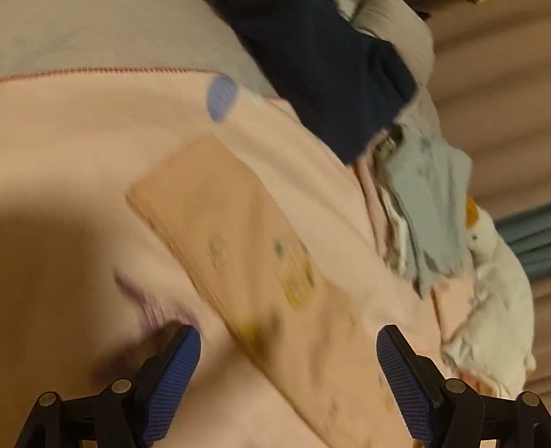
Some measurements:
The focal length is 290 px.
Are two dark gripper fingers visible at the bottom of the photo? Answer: Yes, two dark gripper fingers are visible at the bottom.
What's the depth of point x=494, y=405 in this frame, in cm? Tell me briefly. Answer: Point x=494, y=405 has a depth from the camera of 5.3 centimetres.
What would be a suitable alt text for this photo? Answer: A robot gripper hovers over a peach patterned sheet with pieces of cloth lying around it.
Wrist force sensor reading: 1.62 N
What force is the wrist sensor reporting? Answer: 1.62 N
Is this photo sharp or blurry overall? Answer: Blurry overall
